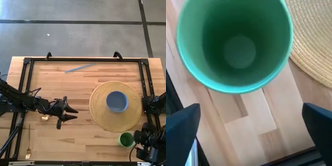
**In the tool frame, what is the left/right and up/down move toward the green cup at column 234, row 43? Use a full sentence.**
Pointing the fingers straight at the green cup at column 234, row 43 calls for a shift of 1.9 cm to the left and 3.1 cm up.

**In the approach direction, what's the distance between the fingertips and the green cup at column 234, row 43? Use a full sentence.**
Along the tool axis, the green cup at column 234, row 43 sits beyond the tool tip by 14.3 cm.

